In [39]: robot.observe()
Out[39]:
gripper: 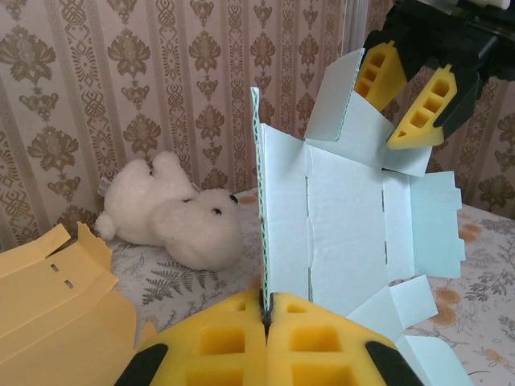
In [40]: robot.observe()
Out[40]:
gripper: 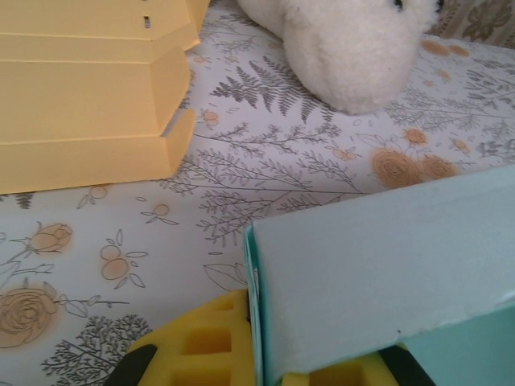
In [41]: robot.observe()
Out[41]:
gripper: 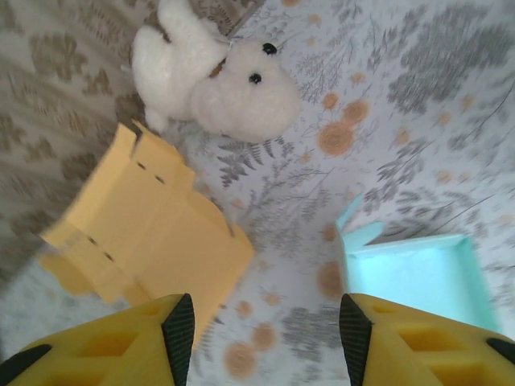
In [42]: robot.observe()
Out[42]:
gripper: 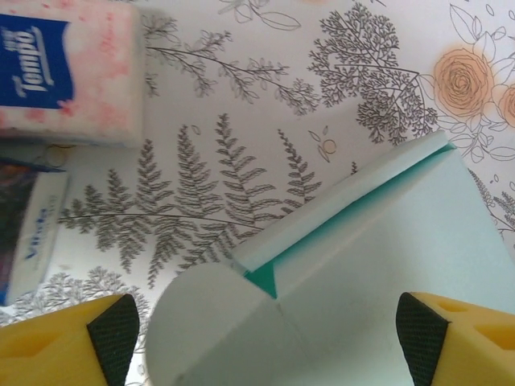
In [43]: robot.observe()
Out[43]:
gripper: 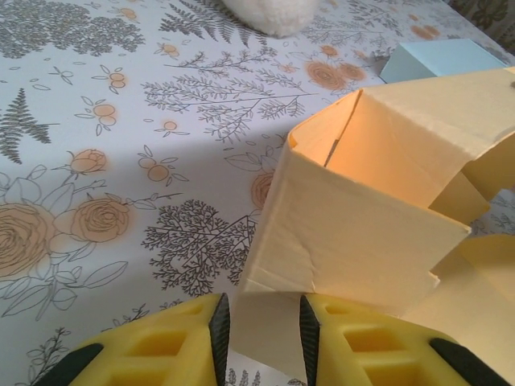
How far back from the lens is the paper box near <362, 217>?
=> 7.0 centimeters
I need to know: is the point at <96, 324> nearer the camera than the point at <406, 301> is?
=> no
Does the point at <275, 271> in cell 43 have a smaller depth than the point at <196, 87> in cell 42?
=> yes
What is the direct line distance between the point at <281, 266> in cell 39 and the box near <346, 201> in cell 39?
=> 8.5 centimeters
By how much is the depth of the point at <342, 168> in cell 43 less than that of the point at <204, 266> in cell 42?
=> 3.5 centimeters
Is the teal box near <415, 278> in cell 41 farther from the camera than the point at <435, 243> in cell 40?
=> yes
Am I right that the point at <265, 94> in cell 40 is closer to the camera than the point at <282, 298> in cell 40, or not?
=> no
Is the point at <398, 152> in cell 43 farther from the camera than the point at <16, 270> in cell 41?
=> no
